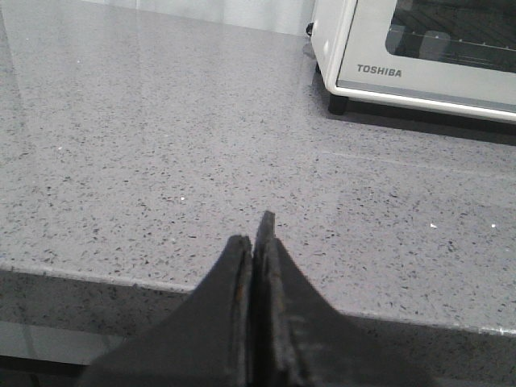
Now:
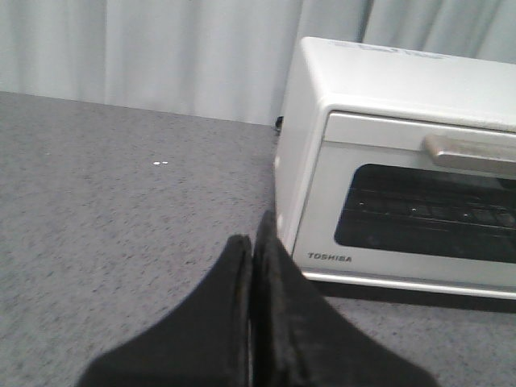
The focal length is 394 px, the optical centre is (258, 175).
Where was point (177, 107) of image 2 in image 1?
[207, 14]
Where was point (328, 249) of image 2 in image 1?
[378, 60]
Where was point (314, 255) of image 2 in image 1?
[363, 67]
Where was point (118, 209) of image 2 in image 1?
[155, 62]
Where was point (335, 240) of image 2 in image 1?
[386, 49]
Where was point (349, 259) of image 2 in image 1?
[399, 73]
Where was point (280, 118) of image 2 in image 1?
[311, 24]
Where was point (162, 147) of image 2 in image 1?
[194, 36]
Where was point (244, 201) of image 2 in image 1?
[281, 71]
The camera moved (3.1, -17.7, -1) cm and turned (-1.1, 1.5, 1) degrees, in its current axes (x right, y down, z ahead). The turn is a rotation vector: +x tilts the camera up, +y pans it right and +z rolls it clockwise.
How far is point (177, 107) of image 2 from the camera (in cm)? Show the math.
In image 1: (207, 14)
Lens distortion: small
Corrected for the turn = (207, 14) rotated by (1.1, -1.5, -1) degrees = (193, 5)
Parallax in y = 5 - 107 = -102 px
Pixels from centre = 5 - 175 = -170 px
Depth = (focal length * move down - pixels from centre * move ahead) / parallax = (394 * (-17.7) - (-170) * (-1)) / (-102) = (-6973.8 - 170) / (-102) = -7143.8 / (-102) = 70.0 cm
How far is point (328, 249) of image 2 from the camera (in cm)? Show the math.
In image 1: (378, 60)
Lens distortion: small
Corrected for the turn = (378, 60) rotated by (1.1, -1.5, -1) degrees = (365, 51)
Parallax in y = 51 - 249 = -198 px
Pixels from centre = 51 - 175 = -124 px
Depth = (focal length * move down - pixels from centre * move ahead) / parallax = (394 * (-17.7) - (-124) * (-1)) / (-198) = (-6973.8 - 124) / (-198) = -7097.8 / (-198) = 35.8 cm
